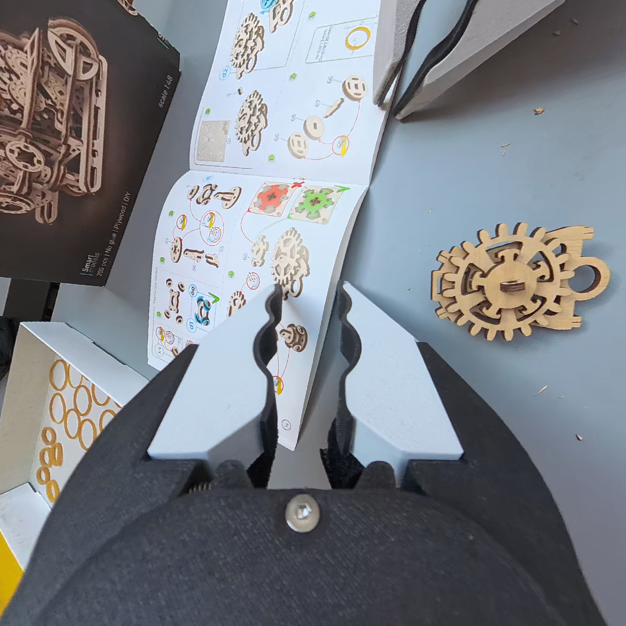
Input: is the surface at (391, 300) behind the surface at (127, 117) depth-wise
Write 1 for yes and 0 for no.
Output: 0
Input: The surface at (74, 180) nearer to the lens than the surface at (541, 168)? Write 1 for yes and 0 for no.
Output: 0
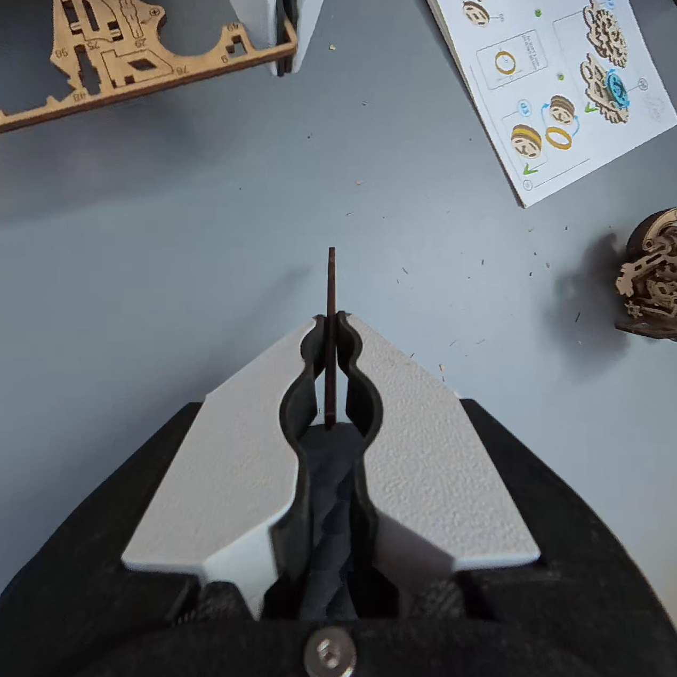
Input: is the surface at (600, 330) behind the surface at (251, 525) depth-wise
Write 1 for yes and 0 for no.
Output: 1
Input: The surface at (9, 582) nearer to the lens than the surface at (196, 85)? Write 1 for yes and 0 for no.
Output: 1
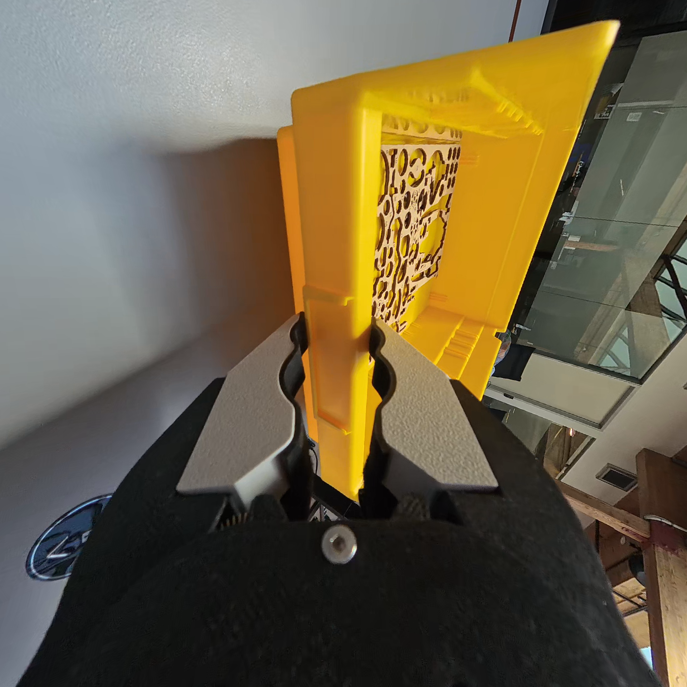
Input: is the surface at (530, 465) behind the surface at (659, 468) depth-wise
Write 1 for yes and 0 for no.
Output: 0
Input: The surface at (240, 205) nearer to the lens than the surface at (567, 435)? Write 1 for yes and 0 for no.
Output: 1
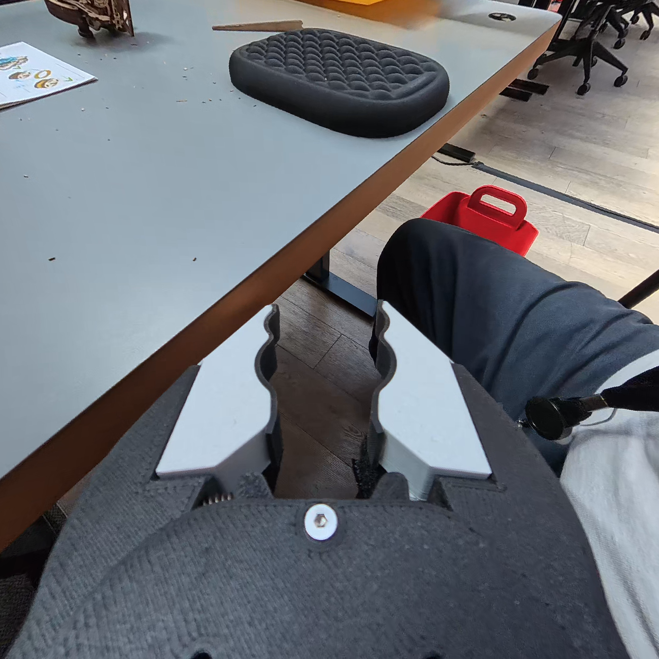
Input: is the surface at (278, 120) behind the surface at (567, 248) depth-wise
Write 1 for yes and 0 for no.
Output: 0
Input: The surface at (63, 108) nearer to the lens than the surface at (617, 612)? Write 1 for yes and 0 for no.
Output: 0
